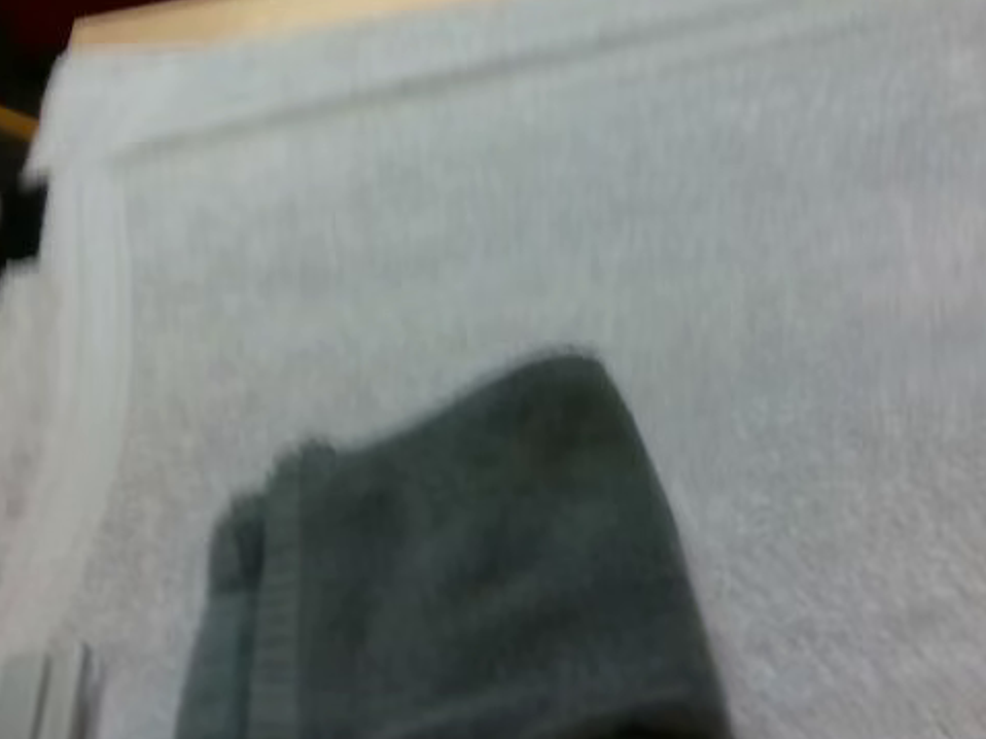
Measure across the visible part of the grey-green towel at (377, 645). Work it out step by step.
Physical span ≈ 14.6 cm
Edge pixels: (184, 694), (685, 569)
Span in pixels = √((685 − 184)² + (694 − 569)²) = 516 px
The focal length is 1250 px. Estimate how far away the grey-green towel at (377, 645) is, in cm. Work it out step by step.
Depth = focal length × physical span / span in pixels = 1250 × 14.6 / 516 = 35.4 cm
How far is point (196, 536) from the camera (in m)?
0.414
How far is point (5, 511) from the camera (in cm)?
44.1
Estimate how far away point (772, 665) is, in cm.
37.0
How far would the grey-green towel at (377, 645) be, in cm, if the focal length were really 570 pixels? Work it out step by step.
Depth = focal length × physical span / span in pixels = 570 × 14.6 / 516 = 16.1 cm
